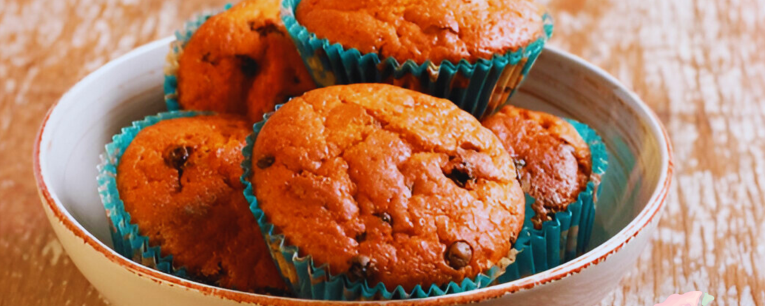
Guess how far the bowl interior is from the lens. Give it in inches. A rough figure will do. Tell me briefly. Its depth is about 14in.
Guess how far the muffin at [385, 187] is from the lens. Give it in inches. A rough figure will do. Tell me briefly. Its depth is about 11in.
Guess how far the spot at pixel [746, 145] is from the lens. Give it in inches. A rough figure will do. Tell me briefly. Its depth is about 16in.
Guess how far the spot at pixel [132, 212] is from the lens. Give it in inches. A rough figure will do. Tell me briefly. Its depth is about 12in.
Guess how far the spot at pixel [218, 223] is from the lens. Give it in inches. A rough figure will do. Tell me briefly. Its depth is about 12in.
